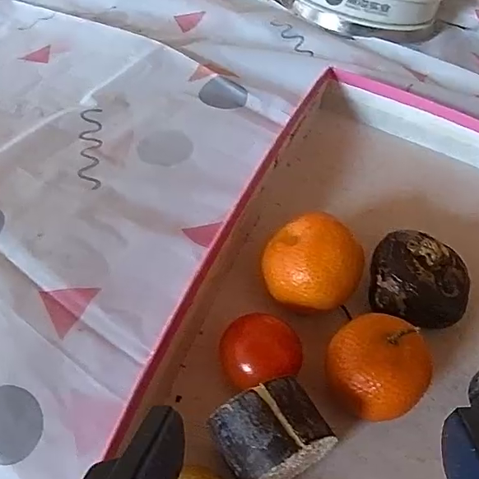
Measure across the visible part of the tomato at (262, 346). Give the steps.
True size ≈ 2.9 cm
Edge pixels: (219, 359), (299, 337)
Apparent size = √((299 − 219)² + (359 − 337)²) = 83 px
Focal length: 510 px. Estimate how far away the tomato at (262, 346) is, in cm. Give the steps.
Distance = focal length × true size ÷ apparent size = 510 × 2.9 ÷ 83 = 17.8 cm
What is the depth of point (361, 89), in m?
0.29
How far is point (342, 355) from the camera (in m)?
0.17
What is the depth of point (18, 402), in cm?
16.2
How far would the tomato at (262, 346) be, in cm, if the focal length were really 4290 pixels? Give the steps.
Distance = focal length × true size ÷ apparent size = 4290 × 2.9 ÷ 83 = 149.9 cm
